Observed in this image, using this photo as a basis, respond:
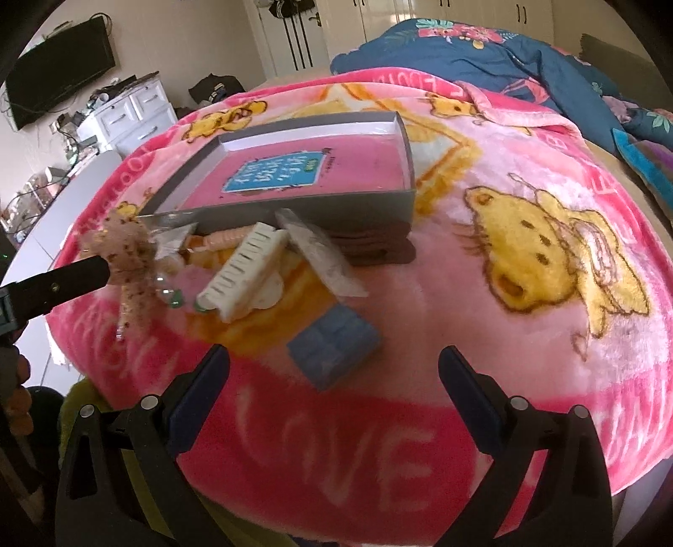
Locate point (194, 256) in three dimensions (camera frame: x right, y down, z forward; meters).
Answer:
(-0.132, -0.019, 0.217)

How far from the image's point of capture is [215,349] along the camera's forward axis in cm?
9.9

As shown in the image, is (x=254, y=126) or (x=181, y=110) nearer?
(x=254, y=126)

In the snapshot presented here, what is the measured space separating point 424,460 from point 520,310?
0.377 ft

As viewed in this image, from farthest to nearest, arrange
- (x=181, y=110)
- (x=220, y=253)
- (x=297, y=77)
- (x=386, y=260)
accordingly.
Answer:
(x=181, y=110)
(x=297, y=77)
(x=220, y=253)
(x=386, y=260)

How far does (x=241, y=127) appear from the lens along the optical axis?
475mm

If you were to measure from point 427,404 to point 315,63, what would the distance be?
3.495 meters

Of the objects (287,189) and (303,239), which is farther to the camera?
(287,189)

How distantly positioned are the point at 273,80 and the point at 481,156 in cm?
130.8

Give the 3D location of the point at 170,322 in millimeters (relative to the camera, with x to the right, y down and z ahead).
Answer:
(-136, 38, 181)

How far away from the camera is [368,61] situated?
1.665 feet

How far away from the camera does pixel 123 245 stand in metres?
0.135

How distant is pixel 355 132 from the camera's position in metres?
0.347

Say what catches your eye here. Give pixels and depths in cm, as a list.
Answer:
- small blue box (333, 344): 13.0 cm

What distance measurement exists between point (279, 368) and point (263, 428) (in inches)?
1.56

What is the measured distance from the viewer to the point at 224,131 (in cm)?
47.5

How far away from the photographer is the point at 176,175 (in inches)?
11.76

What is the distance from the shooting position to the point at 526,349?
0.126 m
